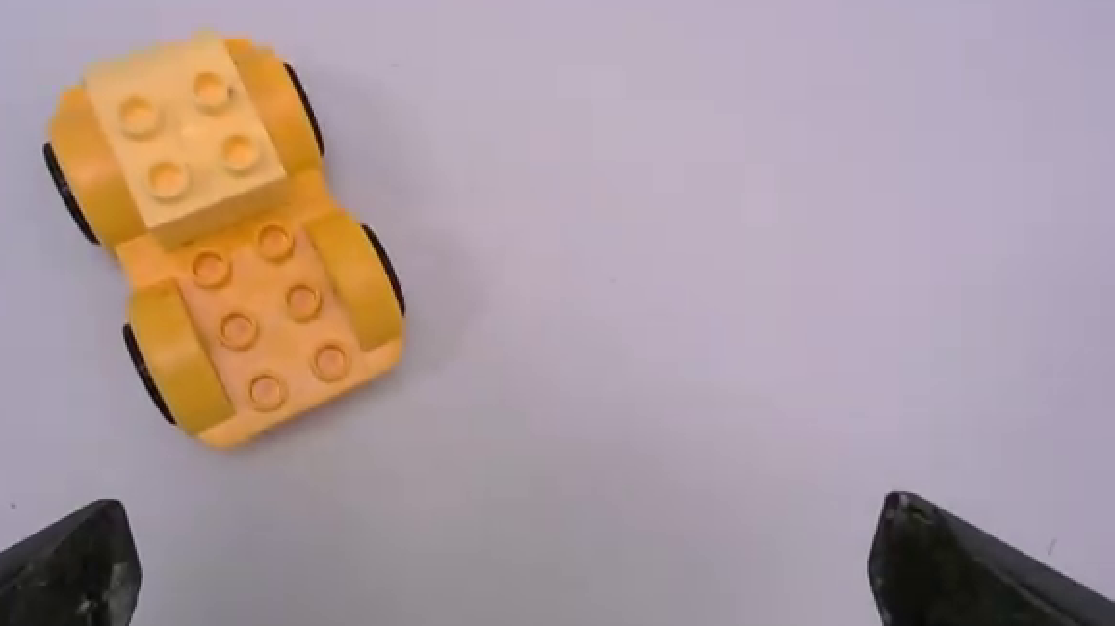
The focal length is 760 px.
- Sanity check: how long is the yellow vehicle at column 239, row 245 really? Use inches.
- ~3.5 inches
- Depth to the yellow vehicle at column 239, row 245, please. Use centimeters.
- ~18.0 centimeters
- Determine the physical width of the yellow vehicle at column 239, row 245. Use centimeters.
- ~5.2 centimeters
